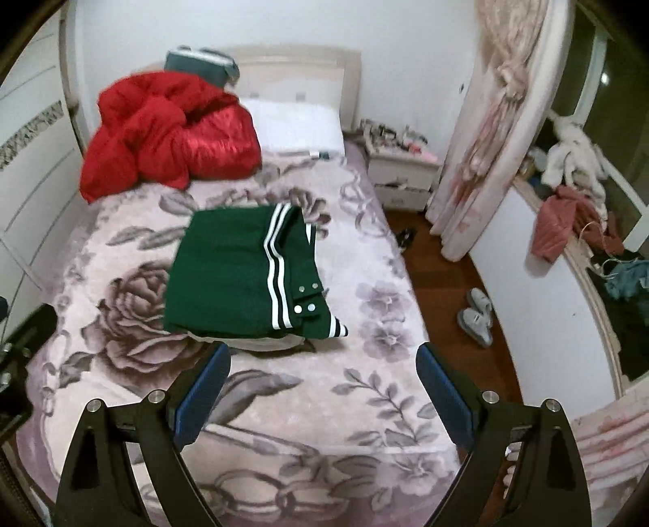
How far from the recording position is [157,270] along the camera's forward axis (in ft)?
2.67

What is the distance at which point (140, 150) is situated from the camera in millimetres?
948

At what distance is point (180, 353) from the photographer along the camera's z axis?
0.65 m

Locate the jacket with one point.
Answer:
[227, 279]

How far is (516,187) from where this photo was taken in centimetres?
118.7

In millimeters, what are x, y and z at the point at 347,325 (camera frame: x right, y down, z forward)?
(84, 158, 792)

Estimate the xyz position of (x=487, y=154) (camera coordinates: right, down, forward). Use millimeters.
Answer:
(1008, -739, 1143)

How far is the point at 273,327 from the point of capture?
0.54 meters

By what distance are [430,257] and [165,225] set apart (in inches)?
69.66

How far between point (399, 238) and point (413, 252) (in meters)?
0.15

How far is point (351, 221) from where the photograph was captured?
109.7 cm

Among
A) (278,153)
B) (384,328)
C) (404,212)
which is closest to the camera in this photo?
(384,328)

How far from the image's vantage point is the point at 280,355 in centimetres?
70.2

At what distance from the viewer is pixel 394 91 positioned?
59.40 inches

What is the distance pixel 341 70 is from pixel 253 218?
4.901ft

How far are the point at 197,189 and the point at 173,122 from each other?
15.91 inches

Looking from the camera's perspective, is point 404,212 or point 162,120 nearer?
point 162,120

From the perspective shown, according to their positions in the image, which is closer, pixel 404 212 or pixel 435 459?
pixel 435 459
